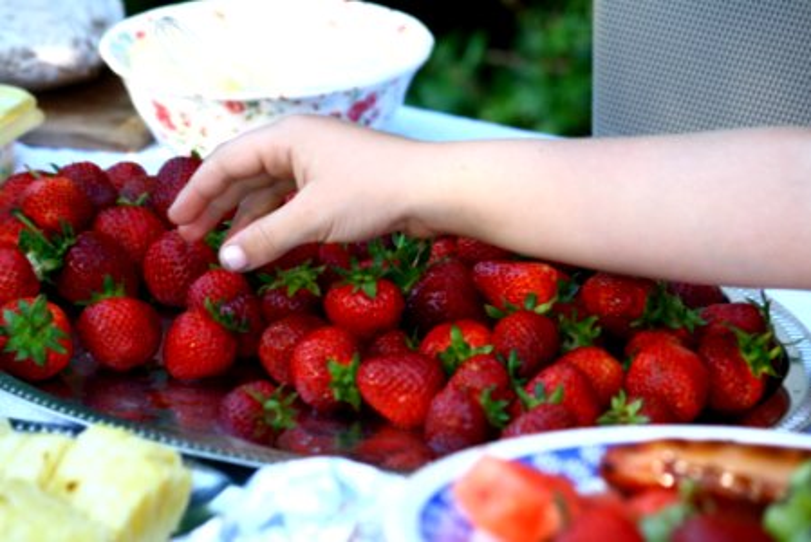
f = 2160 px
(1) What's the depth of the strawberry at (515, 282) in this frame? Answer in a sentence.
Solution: From the lens, the strawberry at (515, 282) is about 960 millimetres away.
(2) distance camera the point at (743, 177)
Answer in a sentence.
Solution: The distance between the camera and the point at (743, 177) comes out to 942 millimetres.
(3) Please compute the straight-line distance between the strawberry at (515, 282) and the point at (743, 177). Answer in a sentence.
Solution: The vector from the strawberry at (515, 282) to the point at (743, 177) has a length of 110 millimetres.
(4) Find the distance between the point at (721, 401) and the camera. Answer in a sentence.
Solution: The point at (721, 401) lies at roughly 917 millimetres from the camera.
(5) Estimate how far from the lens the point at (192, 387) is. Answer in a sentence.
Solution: From the lens, the point at (192, 387) is about 946 millimetres away.
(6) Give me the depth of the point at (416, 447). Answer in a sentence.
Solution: The point at (416, 447) sits 882 millimetres from the camera.
